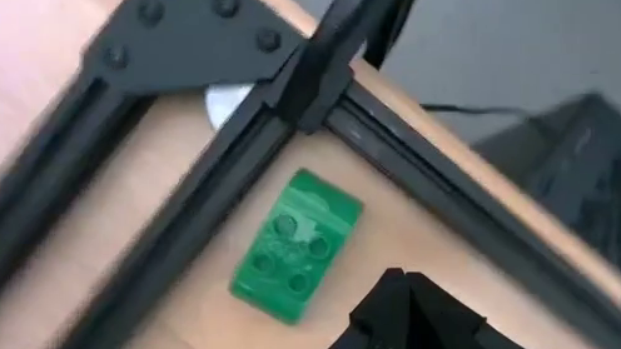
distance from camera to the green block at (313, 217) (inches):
6.4
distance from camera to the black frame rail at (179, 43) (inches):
6.0
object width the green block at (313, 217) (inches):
1.2
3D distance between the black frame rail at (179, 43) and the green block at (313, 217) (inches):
3.3
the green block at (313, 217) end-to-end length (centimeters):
5.8
